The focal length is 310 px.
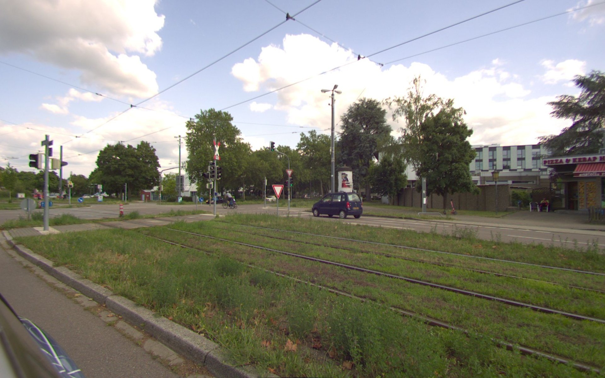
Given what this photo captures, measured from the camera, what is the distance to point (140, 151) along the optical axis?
68.2m

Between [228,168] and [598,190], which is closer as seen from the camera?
[598,190]

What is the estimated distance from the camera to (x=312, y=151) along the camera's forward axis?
55.6 m

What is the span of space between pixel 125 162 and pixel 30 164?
57.9 meters

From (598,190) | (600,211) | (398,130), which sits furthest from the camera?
(398,130)

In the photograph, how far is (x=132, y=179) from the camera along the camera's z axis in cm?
6574

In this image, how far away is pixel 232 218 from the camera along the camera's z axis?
17.8 m

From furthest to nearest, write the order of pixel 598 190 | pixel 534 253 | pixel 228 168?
pixel 228 168 → pixel 598 190 → pixel 534 253

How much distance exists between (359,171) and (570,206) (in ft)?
107

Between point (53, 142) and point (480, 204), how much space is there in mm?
31226

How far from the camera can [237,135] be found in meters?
62.2

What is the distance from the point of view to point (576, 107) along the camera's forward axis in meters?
41.5

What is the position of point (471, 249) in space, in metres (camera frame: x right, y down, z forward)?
(4.44, 1.54, 8.04)

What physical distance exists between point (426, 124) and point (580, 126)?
28.8 m

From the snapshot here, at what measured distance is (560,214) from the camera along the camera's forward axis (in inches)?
860

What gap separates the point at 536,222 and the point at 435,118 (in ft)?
37.1

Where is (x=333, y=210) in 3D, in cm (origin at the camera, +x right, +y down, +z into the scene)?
(229, 144, 2020)

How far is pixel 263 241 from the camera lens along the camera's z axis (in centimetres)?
1023

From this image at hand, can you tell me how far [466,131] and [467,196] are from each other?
716 centimetres

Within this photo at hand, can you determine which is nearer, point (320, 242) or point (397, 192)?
point (320, 242)

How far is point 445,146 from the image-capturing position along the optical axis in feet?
91.0

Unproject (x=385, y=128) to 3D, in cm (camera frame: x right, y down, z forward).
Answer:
(1471, -967, 5271)

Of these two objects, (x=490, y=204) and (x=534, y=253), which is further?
(x=490, y=204)
